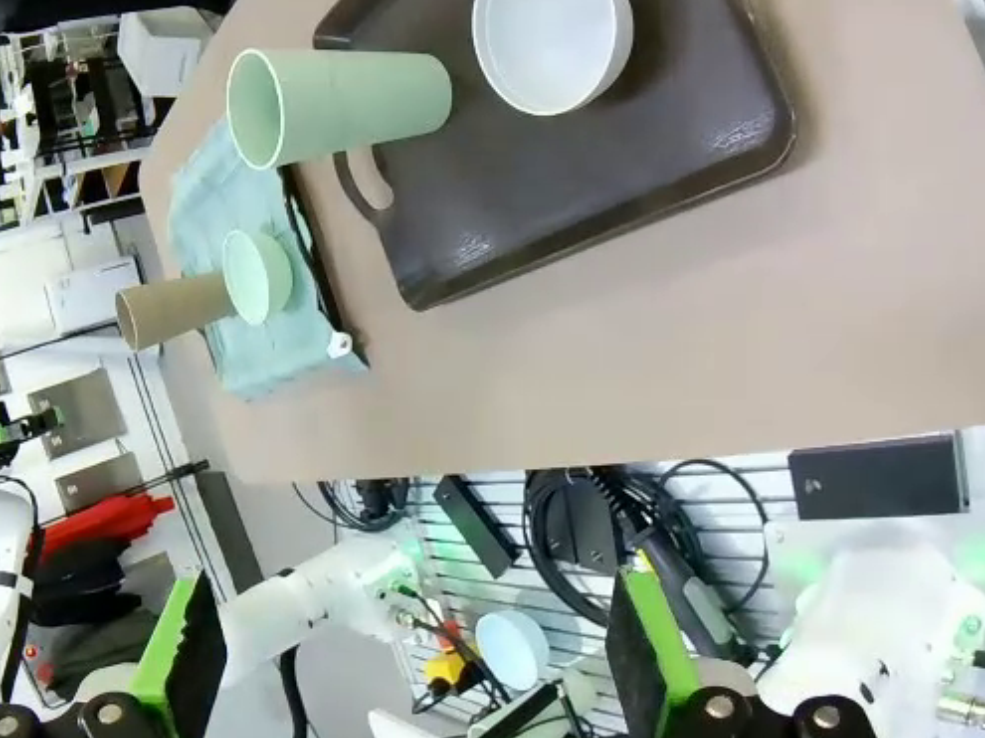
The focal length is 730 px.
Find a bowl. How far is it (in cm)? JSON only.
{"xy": [257, 263], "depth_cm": 80.1}
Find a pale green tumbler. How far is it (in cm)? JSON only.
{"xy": [301, 104], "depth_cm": 45.4}
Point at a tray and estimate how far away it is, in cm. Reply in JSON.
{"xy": [504, 189], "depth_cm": 53.8}
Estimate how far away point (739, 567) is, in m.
0.642
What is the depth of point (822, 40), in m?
0.313
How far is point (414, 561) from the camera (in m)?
1.102
